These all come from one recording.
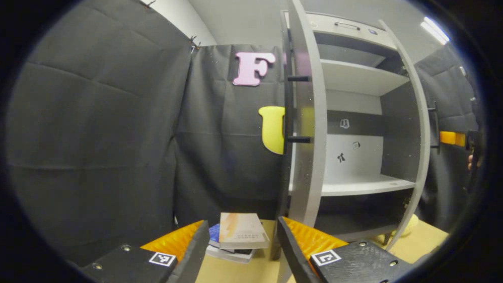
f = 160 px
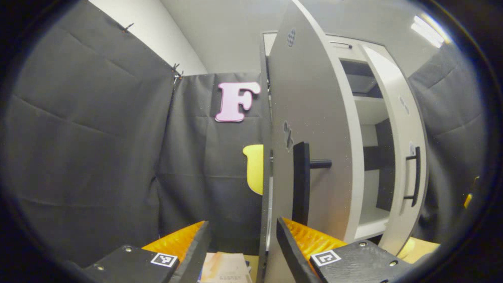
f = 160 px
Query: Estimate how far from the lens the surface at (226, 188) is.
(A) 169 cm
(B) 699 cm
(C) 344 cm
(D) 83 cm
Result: (D) 83 cm
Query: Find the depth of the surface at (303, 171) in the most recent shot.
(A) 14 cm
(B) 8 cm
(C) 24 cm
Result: (A) 14 cm
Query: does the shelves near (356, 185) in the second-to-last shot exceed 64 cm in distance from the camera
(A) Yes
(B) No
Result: (B) No
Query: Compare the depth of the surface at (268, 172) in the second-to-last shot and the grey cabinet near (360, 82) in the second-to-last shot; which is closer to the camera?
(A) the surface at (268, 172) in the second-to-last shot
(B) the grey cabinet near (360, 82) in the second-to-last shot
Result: (B) the grey cabinet near (360, 82) in the second-to-last shot
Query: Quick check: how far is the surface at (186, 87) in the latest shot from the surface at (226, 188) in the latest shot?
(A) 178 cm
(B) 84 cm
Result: (B) 84 cm
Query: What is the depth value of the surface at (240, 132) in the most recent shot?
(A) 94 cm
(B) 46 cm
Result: (A) 94 cm
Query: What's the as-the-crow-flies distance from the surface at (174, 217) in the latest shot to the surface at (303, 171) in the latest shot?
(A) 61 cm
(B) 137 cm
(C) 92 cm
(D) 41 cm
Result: (C) 92 cm
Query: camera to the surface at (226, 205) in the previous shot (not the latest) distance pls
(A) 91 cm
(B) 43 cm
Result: (A) 91 cm
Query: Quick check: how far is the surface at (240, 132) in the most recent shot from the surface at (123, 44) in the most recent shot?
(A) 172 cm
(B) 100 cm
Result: (B) 100 cm
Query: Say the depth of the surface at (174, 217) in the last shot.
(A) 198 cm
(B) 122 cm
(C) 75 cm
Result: (C) 75 cm
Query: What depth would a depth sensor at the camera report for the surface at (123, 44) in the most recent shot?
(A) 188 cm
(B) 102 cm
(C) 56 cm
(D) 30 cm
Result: (C) 56 cm
